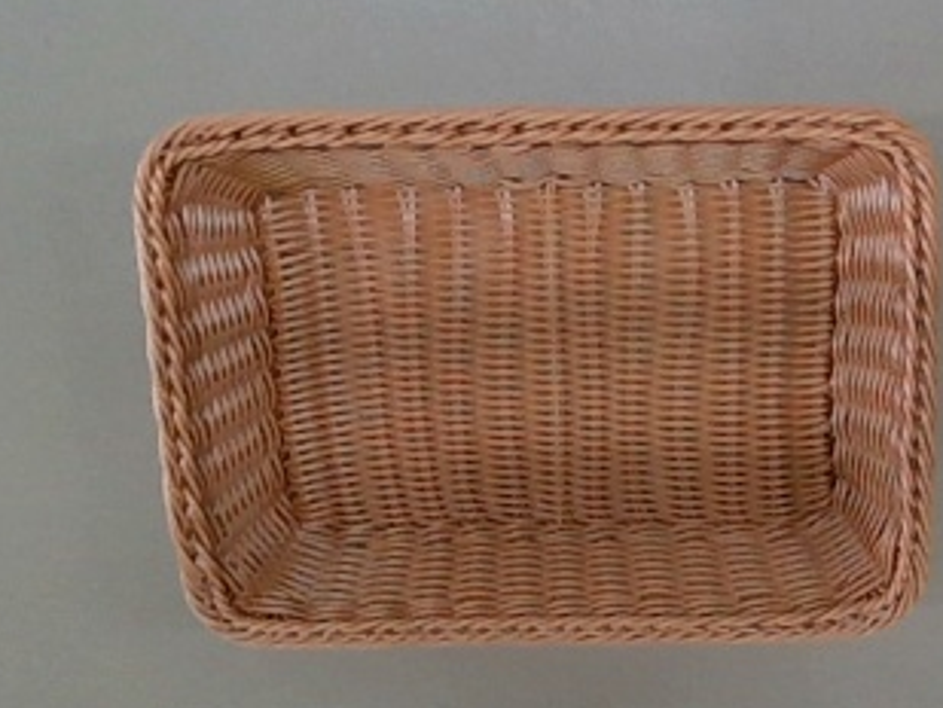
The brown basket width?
0.240 meters

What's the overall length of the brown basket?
0.342 meters

